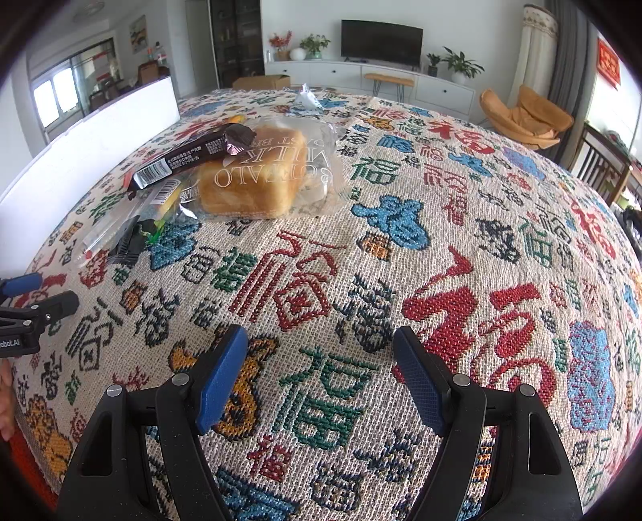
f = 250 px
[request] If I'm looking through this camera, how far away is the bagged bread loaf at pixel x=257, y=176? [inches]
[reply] 5.5
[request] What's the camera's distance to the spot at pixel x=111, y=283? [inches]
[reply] 5.5
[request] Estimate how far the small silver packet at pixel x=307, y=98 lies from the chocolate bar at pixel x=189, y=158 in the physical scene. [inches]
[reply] 10.2
